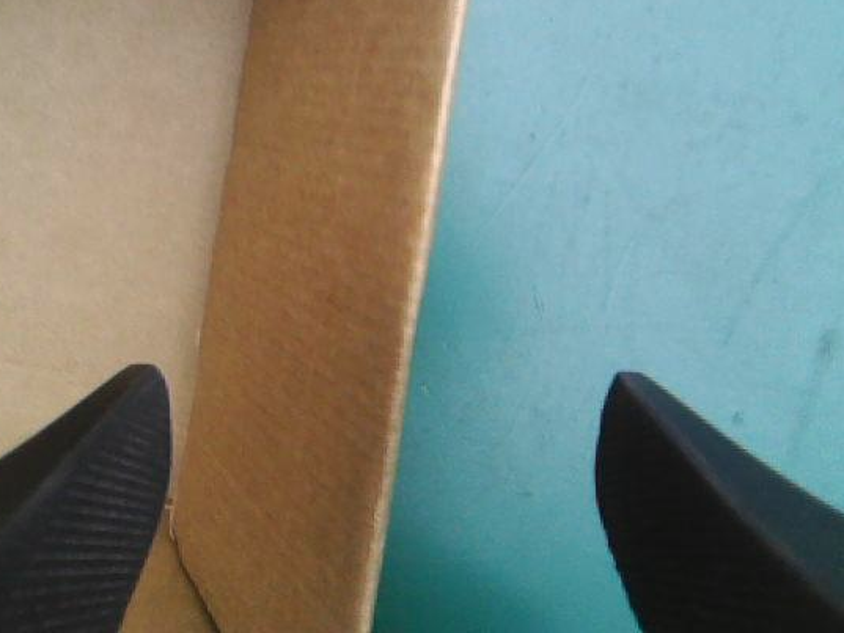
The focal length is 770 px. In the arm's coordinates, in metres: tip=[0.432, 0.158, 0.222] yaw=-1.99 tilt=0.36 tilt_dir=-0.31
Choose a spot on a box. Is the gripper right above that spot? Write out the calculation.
Box: pixel (146, 82)
Where the gripper would land: (388, 392)
Offset right in the picture ~ -0.082 m
Offset up in the picture ~ 0.075 m
Picture right, in the arm's axes = (cos(yaw), sin(yaw)) = (cos(-1.99), sin(-1.99)) = (-0.407, -0.913)
Picture up, in the arm's axes = (-sin(yaw), cos(yaw)) = (0.913, -0.407)
Move = offset right * picture right + offset up * picture up = -0.082 * (-0.407, -0.913) + 0.075 * (0.913, -0.407) = (0.102, 0.044) m
Target = tip + move = (0.432, 0.158) + (0.102, 0.044) = (0.534, 0.202) m
Distance to move = sqrt(0.102**2 + 0.044**2) = 0.111 m
Lined up (within 0.02 m)? 0.111 >= 0.02, so no
